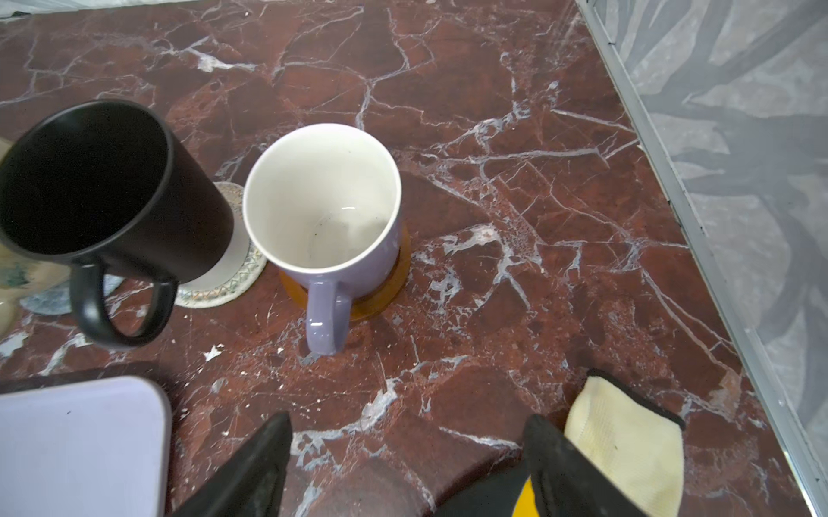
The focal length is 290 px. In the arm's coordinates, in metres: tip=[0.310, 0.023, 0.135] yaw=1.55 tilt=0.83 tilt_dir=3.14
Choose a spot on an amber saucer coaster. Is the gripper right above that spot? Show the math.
Amber saucer coaster: at (372, 304)
Where the gripper would land: (402, 400)
Error right in the image ≈ -0.023 m
Error up in the image ≈ 0.065 m
Image right, in the arm's axes = (cos(yaw), sin(yaw)) = (cos(1.55), sin(1.55)) = (0.021, 1.000)
Image up, in the arm's axes = (-sin(yaw), cos(yaw)) = (-1.000, 0.021)
Move = error right × image right + error up × image up = -0.023 × (0.021, 1.000) + 0.065 × (-1.000, 0.021) = (-0.065, -0.022) m
New position = tip + move = (0.310, 0.023) + (-0.065, -0.022) = (0.245, 0.001) m
Length of the move = √((-0.065)² + (-0.022)²) = 0.069 m
Lined up (within 0.02 m)? 0.069 ≥ 0.02, so no
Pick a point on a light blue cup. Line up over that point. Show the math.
Light blue cup: at (323, 189)
Where the gripper would land: (402, 400)
Error right in the image ≈ -0.057 m
Error up in the image ≈ 0.136 m
Image right, in the arm's axes = (cos(yaw), sin(yaw)) = (cos(1.55), sin(1.55)) = (0.021, 1.000)
Image up, in the arm's axes = (-sin(yaw), cos(yaw)) = (-1.000, 0.021)
Move = error right × image right + error up × image up = -0.057 × (0.021, 1.000) + 0.136 × (-1.000, 0.021) = (-0.137, -0.054) m
New position = tip + move = (0.310, 0.023) + (-0.137, -0.054) = (0.173, -0.031) m
Length of the move = √((-0.137)² + (-0.054)²) = 0.147 m
Lined up before moving (within 0.02 m)? 0.147 ≥ 0.02, so no
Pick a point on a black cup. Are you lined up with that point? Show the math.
Black cup: at (110, 201)
Where the gripper would land: (402, 400)
Error right in the image ≈ -0.195 m
Error up in the image ≈ 0.119 m
Image right, in the arm's axes = (cos(yaw), sin(yaw)) = (cos(1.55), sin(1.55)) = (0.021, 1.000)
Image up, in the arm's axes = (-sin(yaw), cos(yaw)) = (-1.000, 0.021)
Move = error right × image right + error up × image up = -0.195 × (0.021, 1.000) + 0.119 × (-1.000, 0.021) = (-0.123, -0.193) m
New position = tip + move = (0.310, 0.023) + (-0.123, -0.193) = (0.187, -0.170) m
Length of the move = √((-0.123)² + (-0.193)²) = 0.229 m
Lined up (within 0.02 m)? 0.229 ≥ 0.02, so no
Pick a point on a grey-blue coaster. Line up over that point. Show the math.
Grey-blue coaster: at (56, 302)
Where the gripper would land: (402, 400)
Error right in the image ≈ -0.276 m
Error up in the image ≈ 0.069 m
Image right, in the arm's axes = (cos(yaw), sin(yaw)) = (cos(1.55), sin(1.55)) = (0.021, 1.000)
Image up, in the arm's axes = (-sin(yaw), cos(yaw)) = (-1.000, 0.021)
Move = error right × image right + error up × image up = -0.276 × (0.021, 1.000) + 0.069 × (-1.000, 0.021) = (-0.075, -0.275) m
New position = tip + move = (0.310, 0.023) + (-0.075, -0.275) = (0.235, -0.252) m
Length of the move = √((-0.075)² + (-0.275)²) = 0.285 m
Lined up before moving (within 0.02 m)? 0.285 ≥ 0.02, so no
